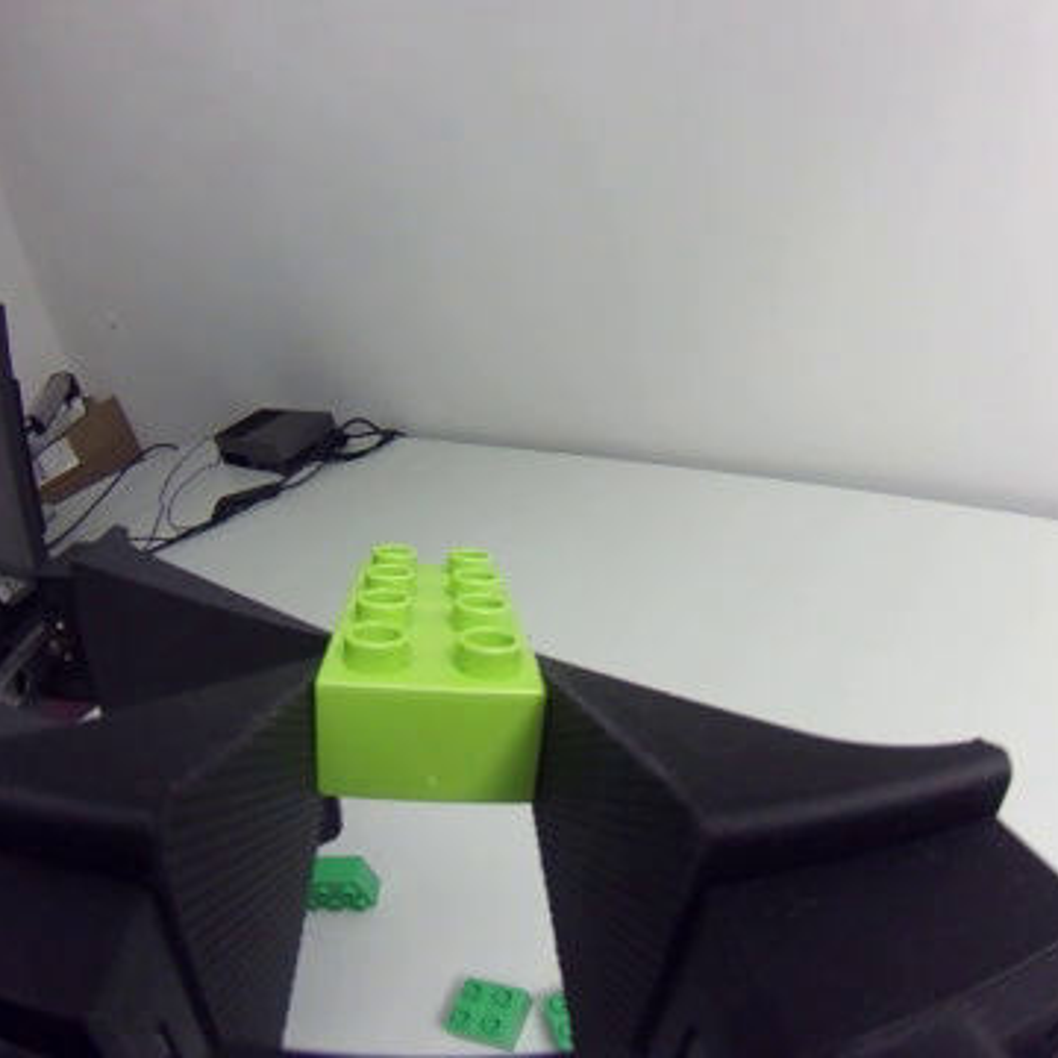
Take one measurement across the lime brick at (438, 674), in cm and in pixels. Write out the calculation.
Physical span ≈ 3.0 cm
Endpoints: (320, 670), (543, 679)
Apparent span = √((543 - 320)² + (679 - 670)²) = 223 px
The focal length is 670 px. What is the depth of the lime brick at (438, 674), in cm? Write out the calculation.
Distance = focal length · physical span / apparent span = 670 · 3.0 / 223 = 9.0 cm
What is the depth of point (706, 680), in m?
0.417
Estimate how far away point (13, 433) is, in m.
0.760
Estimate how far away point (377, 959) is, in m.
0.304
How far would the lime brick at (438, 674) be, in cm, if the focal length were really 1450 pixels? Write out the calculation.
Distance = focal length · physical span / apparent span = 1450 · 3.0 / 223 = 19.5 cm
